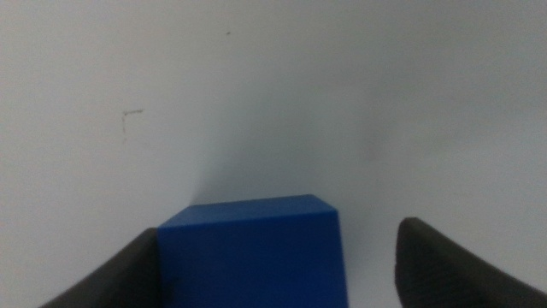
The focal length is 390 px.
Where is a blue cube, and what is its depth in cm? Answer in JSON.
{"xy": [251, 251], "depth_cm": 11.0}
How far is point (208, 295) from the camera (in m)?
0.109
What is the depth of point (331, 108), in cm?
16.8
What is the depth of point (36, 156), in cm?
16.4
